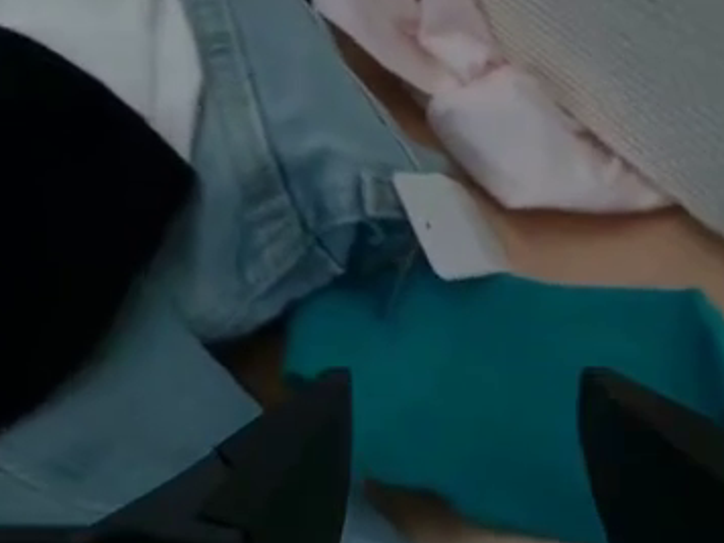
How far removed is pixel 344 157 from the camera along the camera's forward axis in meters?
0.188

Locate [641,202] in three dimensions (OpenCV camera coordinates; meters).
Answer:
(0.094, -0.023, 0.217)

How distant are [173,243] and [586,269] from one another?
0.130m

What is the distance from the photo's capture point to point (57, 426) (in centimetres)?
16.9

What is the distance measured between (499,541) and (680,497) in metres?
0.108

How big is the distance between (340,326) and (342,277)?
1.8 cm

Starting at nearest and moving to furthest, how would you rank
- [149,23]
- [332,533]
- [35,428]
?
1. [332,533]
2. [35,428]
3. [149,23]

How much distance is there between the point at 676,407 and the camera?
0.280 ft

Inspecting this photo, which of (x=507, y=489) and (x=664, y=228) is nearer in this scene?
(x=507, y=489)

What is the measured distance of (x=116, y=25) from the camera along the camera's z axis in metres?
0.200

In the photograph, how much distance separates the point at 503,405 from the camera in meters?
0.182

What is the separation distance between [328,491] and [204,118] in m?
0.136

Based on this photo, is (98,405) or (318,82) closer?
(98,405)

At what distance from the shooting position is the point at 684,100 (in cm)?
18.1

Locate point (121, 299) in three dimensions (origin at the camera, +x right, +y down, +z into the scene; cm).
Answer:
(-6.1, 0.7, 17.0)

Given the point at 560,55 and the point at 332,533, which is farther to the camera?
the point at 560,55

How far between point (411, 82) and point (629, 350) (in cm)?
13.0

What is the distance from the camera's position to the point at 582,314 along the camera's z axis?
7.88 inches

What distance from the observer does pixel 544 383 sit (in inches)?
7.38

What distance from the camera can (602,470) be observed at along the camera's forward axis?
0.092 m

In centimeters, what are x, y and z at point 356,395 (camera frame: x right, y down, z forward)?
(-0.1, 3.2, 17.1)

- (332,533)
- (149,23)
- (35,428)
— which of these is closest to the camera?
(332,533)

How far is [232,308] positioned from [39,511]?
70mm
